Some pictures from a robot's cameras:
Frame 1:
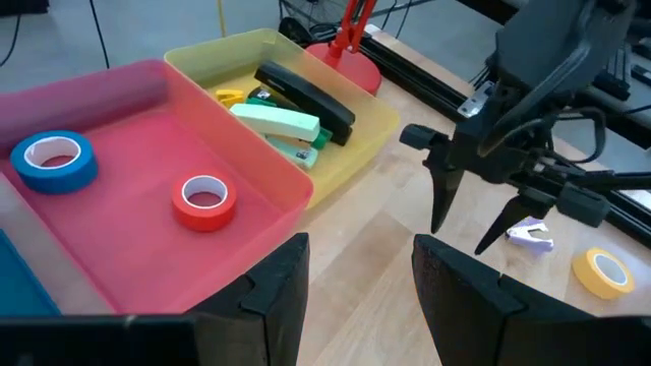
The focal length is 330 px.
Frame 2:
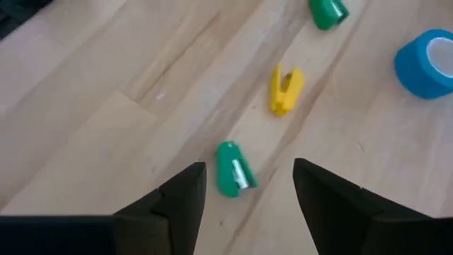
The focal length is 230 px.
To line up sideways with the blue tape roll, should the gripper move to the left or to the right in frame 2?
Right.
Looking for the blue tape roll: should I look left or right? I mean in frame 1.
Left.
